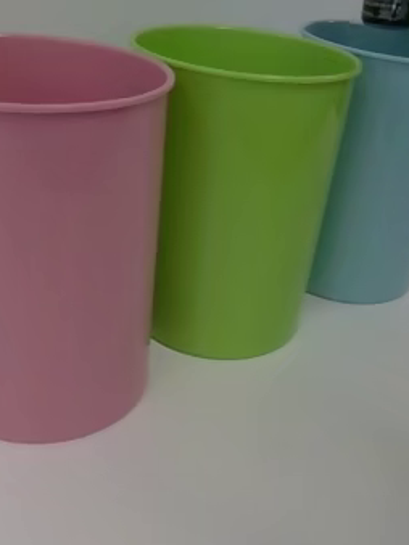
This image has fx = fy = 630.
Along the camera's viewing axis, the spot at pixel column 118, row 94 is 16.2 in out.
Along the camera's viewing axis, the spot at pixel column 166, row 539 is 13.5 in out.
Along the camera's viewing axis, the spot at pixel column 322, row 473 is 15.9 in out.
